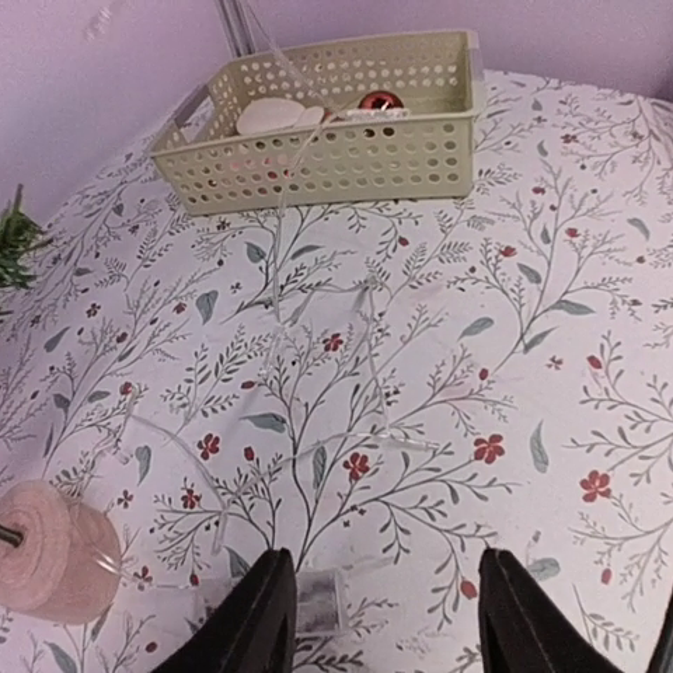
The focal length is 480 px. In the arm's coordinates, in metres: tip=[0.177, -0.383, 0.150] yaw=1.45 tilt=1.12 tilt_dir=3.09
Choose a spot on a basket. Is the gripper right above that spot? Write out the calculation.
Basket: pixel (419, 154)
Spot straight below the gripper: (424, 615)
Error right in the picture ≈ 0.012 m
Error up in the picture ≈ 0.305 m
Picture right, in the arm's axes = (cos(yaw), sin(yaw)) = (cos(1.45), sin(1.45)) = (0.121, 0.993)
Picture up, in the arm's axes = (-sin(yaw), cos(yaw)) = (-0.993, 0.121)
Move = error right * picture right + error up * picture up = 0.012 * (0.121, 0.993) + 0.305 * (-0.993, 0.121) = (-0.301, 0.049) m
Target = tip + move = (0.177, -0.383) + (-0.301, 0.049) = (-0.124, -0.334) m
Length of the move = sqrt((-0.301)^2 + 0.049^2) = 0.305 m
Lined up (within 0.02 m)? 0.305 >= 0.02, so no
